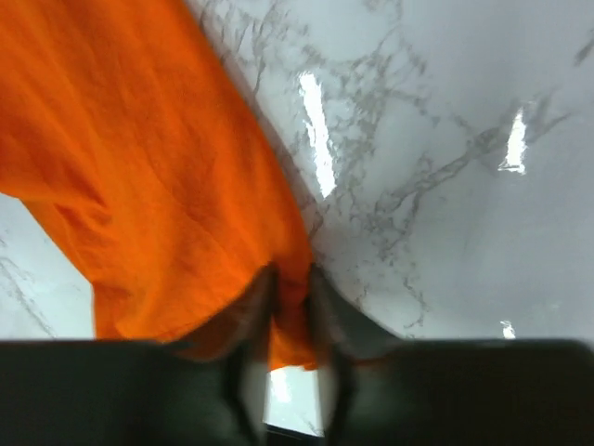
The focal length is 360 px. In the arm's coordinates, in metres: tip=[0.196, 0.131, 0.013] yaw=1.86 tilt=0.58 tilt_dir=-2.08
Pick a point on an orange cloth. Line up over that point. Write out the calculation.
Orange cloth: at (135, 152)
Spot straight below the gripper: (290, 274)
Gap right in the picture ≈ -0.073 m
Gap up in the picture ≈ 0.044 m
Picture right, in the arm's axes = (cos(yaw), sin(yaw)) = (cos(1.86), sin(1.86)) = (-0.285, 0.958)
Picture up, in the arm's axes = (-sin(yaw), cos(yaw)) = (-0.958, -0.285)
Move = gap right · picture right + gap up · picture up = -0.073 · (-0.285, 0.958) + 0.044 · (-0.958, -0.285) = (-0.021, -0.082) m
Target = tip + move = (0.196, 0.131) + (-0.021, -0.082) = (0.175, 0.049) m
Distance to move = √((-0.021)² + (-0.082)²) = 0.085 m
Lined up before moving (within 0.02 m)? 0.085 ≥ 0.02, so no
